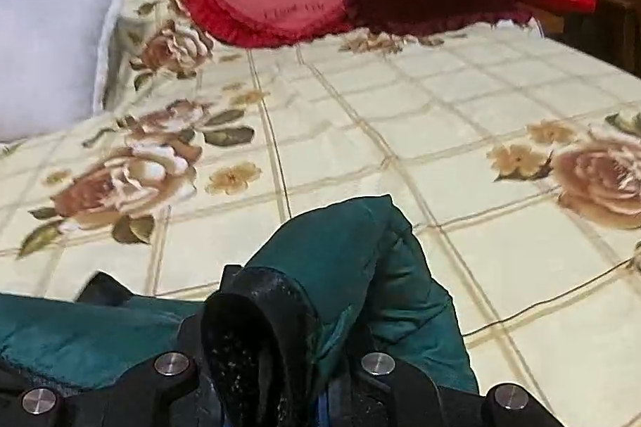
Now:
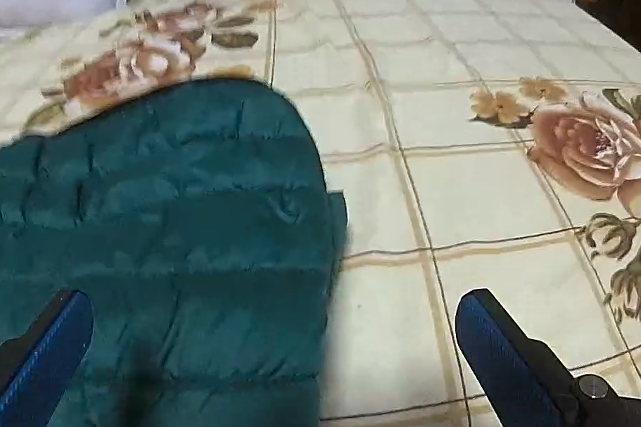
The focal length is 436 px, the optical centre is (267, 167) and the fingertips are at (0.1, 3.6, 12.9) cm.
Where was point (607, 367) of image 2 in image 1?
out of view
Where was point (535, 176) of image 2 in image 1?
[572, 221]
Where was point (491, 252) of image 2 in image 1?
[556, 308]
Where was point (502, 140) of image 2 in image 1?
[531, 193]
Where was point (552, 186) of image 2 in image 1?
[590, 227]
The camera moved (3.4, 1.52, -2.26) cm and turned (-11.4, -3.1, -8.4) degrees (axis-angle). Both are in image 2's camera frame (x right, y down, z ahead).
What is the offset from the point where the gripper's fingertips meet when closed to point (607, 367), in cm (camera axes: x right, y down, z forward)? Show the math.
Match in image 1: out of view, so can't triangulate
Estimated depth ~ 15.3 cm
Right of the camera ~ 17.3 cm
Down from the camera ~ 10.2 cm
From the fingertips = (right, down, depth) - fingertips = (17.3, 10.2, 15.3) - (0.1, 3.6, 12.9) = (17.2, 6.6, 2.4) cm
Would the fingertips close on that exact spot? no
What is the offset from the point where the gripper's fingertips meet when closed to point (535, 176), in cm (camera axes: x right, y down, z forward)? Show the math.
Match in image 1: (572, 221)
Lens distortion: too large to triangulate
Estimated depth ~ 26.7 cm
Right of the camera ~ 19.0 cm
Down from the camera ~ 0.6 cm
From the fingertips = (right, down, depth) - fingertips = (19.0, 0.6, 26.7) - (0.1, 3.6, 12.9) = (18.9, -3.0, 13.8) cm
Would the fingertips close on that exact spot? no
